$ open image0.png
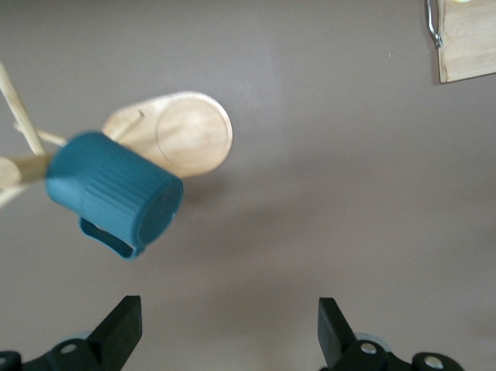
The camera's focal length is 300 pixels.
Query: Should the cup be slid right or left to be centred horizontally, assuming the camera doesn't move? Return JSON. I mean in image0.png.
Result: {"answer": "right"}
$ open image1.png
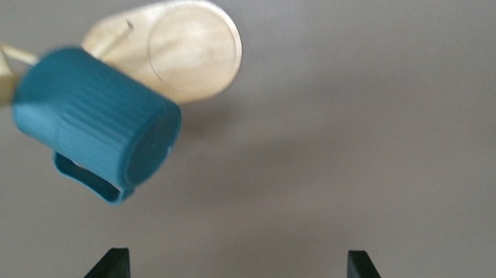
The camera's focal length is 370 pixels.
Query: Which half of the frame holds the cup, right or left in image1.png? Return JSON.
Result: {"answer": "left"}
